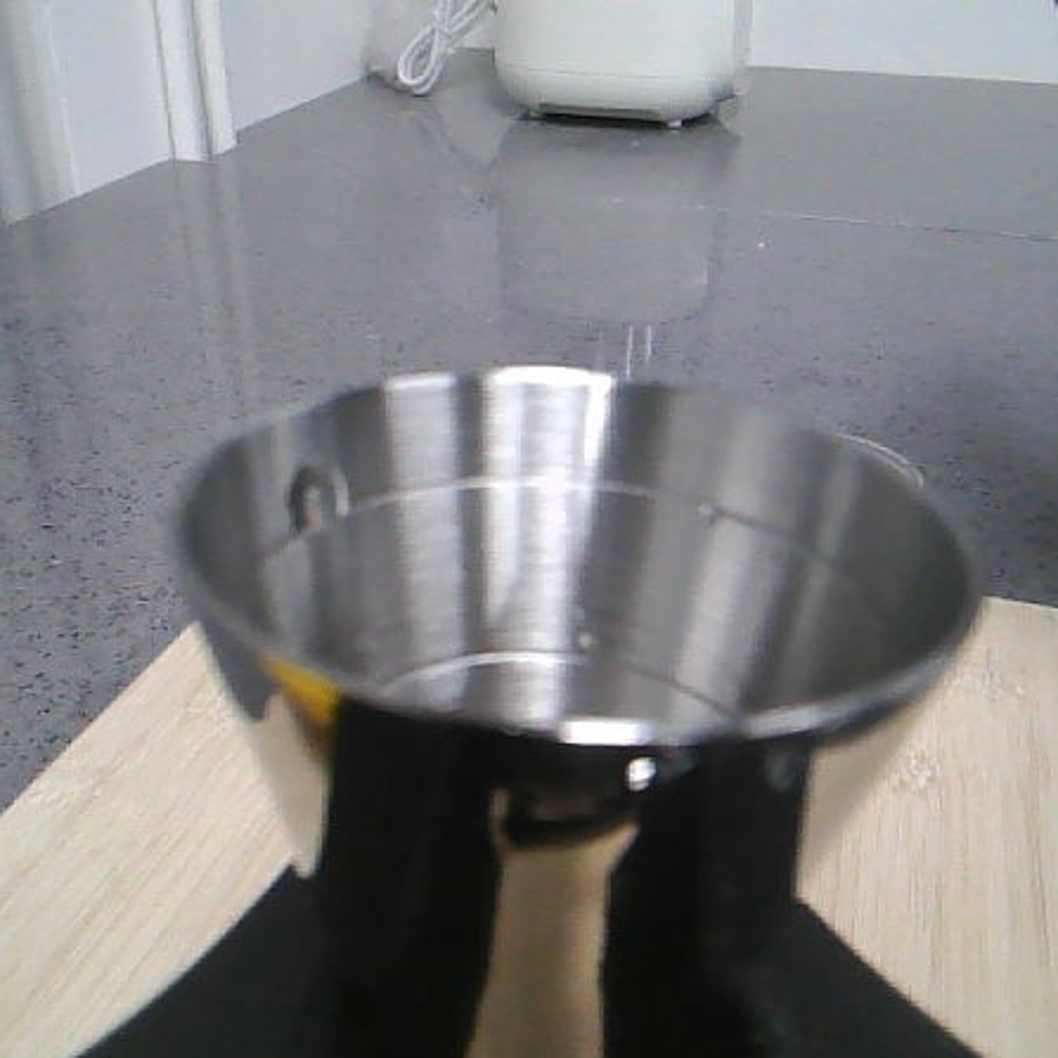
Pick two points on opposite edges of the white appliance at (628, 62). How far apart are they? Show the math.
Physical size ≈ 20.7 cm
Edge pixels: (495, 62), (744, 62)
Size in the image = 744 - 495 = 249 px
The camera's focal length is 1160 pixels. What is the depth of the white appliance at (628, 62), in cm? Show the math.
Depth = focal length * physical size / size in the image = 1160 * 20.7 / 249 = 96.4 cm
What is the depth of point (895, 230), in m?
0.737
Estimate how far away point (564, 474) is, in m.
0.119
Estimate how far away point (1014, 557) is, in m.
0.400
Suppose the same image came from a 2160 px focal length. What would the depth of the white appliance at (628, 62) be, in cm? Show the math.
Depth = focal length * physical size / size in the image = 2160 * 20.7 / 249 = 179.6 cm
